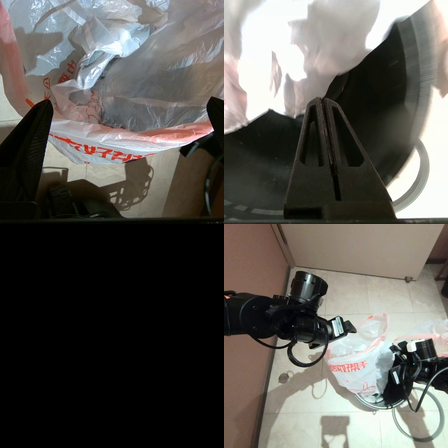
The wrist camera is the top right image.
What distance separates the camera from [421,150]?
1.483 feet

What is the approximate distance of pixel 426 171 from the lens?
0.467 meters

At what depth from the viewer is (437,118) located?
43.4 centimetres

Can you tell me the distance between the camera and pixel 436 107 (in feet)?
1.400

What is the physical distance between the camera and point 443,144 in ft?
1.483

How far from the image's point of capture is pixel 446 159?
462mm
